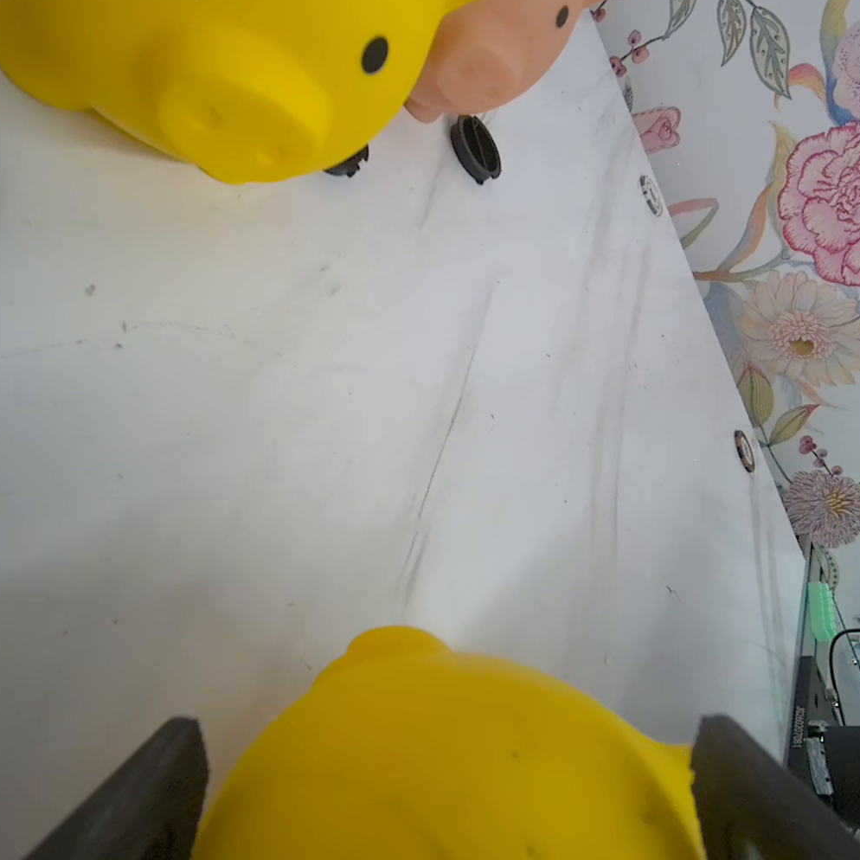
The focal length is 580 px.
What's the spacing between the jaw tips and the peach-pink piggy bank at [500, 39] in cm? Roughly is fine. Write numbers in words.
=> twenty-two centimetres
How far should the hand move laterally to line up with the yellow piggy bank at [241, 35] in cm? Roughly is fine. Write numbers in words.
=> left four centimetres
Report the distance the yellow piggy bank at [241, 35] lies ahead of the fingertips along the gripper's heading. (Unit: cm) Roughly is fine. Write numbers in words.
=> seven centimetres
